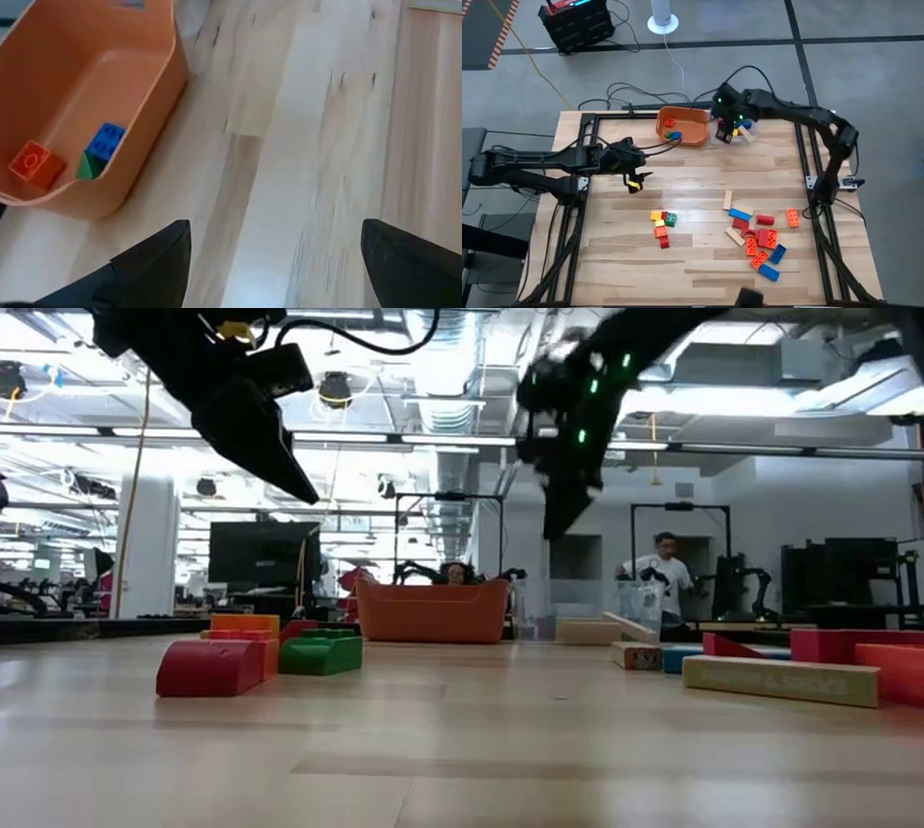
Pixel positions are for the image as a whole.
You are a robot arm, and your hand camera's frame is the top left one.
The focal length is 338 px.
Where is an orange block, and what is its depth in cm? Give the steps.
Pixel: (37, 165)
Opposite edges: (19, 152), (56, 180)
Apparent span = sqrt((56 - 19)^2 + (180 - 152)^2) = 46 px
Actual span ≈ 4.0 cm
Distance from the camera = focal length * actual span / apparent span = 338 * 4.0 / 46 = 29.4 cm
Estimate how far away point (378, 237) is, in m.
0.095
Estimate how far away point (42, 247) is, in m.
0.288
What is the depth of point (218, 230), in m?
0.264
